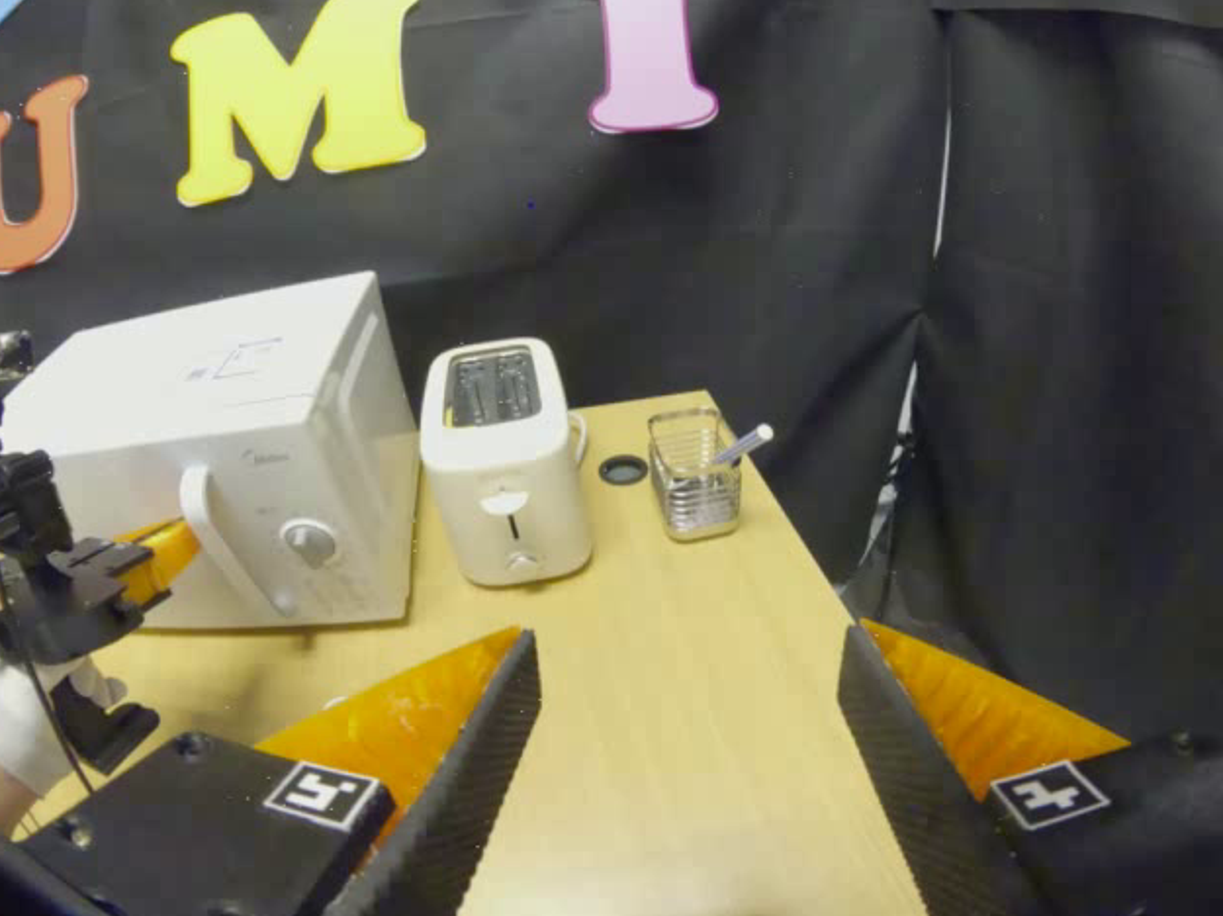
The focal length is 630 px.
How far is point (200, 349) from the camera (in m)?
0.444
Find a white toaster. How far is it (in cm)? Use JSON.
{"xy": [499, 437], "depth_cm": 47.0}
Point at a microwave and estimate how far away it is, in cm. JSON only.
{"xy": [214, 413], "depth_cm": 34.6}
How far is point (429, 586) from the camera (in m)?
0.514
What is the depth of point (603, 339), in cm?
88.3
